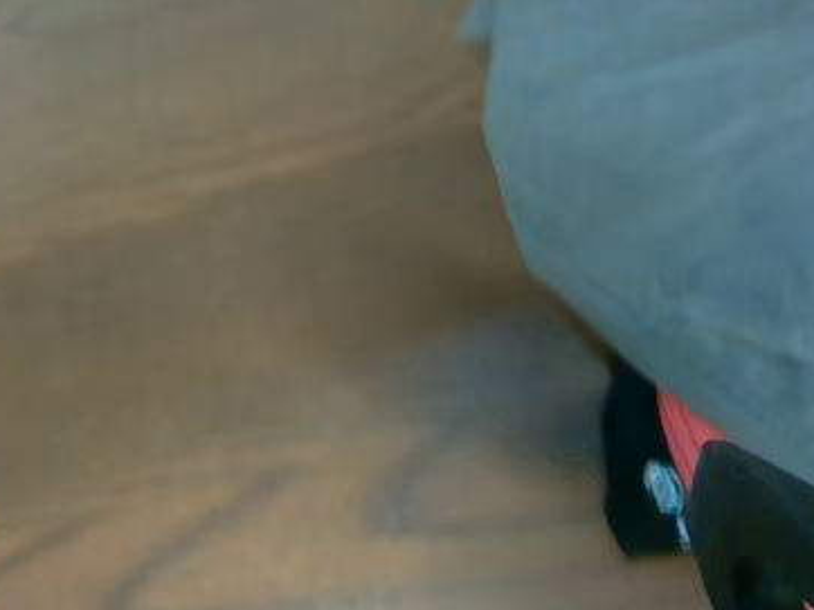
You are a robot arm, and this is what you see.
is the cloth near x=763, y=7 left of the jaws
No.
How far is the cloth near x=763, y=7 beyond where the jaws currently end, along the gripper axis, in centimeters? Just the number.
34.2
